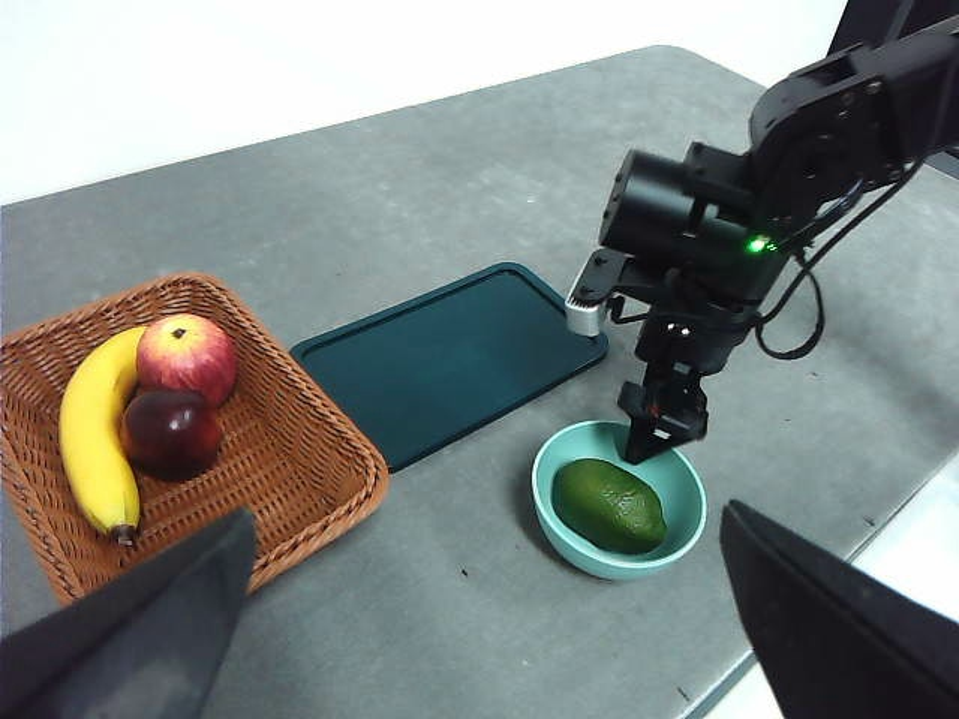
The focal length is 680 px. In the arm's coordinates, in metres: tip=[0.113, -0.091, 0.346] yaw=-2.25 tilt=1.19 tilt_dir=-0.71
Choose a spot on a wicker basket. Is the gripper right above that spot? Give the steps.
Wicker basket: at (297, 463)
Where the gripper would land: below the picture
Offset right in the picture ~ -0.129 m
Offset up in the picture ~ 0.256 m
Picture right, in the arm's axes = (cos(yaw), sin(yaw)) = (cos(-2.25), sin(-2.25)) = (-0.628, -0.778)
Picture up, in the arm's axes = (-sin(yaw), cos(yaw)) = (0.778, -0.628)
Move = offset right * picture right + offset up * picture up = -0.129 * (-0.628, -0.778) + 0.256 * (0.778, -0.628) = (0.280, -0.060) m
Goal = tip + move = (0.113, -0.091) + (0.280, -0.060) = (0.393, -0.151) m
Distance to move = sqrt(0.280**2 + (-0.060)**2) = 0.286 m
Lined up (within 0.02 m)? 0.286 >= 0.02, so no
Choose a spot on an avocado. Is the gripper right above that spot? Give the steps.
Avocado: at (604, 502)
Where the gripper would land: below the picture
Offset right in the picture ~ 0.094 m
Offset up in the picture ~ 0.212 m
Picture right, in the arm's axes = (cos(yaw), sin(yaw)) = (cos(-2.25), sin(-2.25)) = (-0.628, -0.778)
Picture up, in the arm's axes = (-sin(yaw), cos(yaw)) = (0.778, -0.628)
Move = offset right * picture right + offset up * picture up = 0.094 * (-0.628, -0.778) + 0.212 * (0.778, -0.628) = (0.106, -0.206) m
Goal = tip + move = (0.113, -0.091) + (0.106, -0.206) = (0.219, -0.297) m
Distance to move = sqrt(0.106**2 + (-0.206)**2) = 0.232 m
Lined up (within 0.02 m)? 0.232 >= 0.02, so no
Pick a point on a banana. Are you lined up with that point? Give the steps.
Banana: at (101, 478)
Where the gripper would land: below the picture
Offset right in the picture ~ -0.241 m
Offset up in the picture ~ 0.209 m
Picture right, in the arm's axes = (cos(yaw), sin(yaw)) = (cos(-2.25), sin(-2.25)) = (-0.628, -0.778)
Picture up, in the arm's axes = (-sin(yaw), cos(yaw)) = (0.778, -0.628)
Move = offset right * picture right + offset up * picture up = -0.241 * (-0.628, -0.778) + 0.209 * (0.778, -0.628) = (0.314, 0.056) m
Goal = tip + move = (0.113, -0.091) + (0.314, 0.056) = (0.427, -0.035) m
Distance to move = sqrt(0.314**2 + 0.056**2) = 0.319 m
Lined up (within 0.02 m)? 0.319 >= 0.02, so no
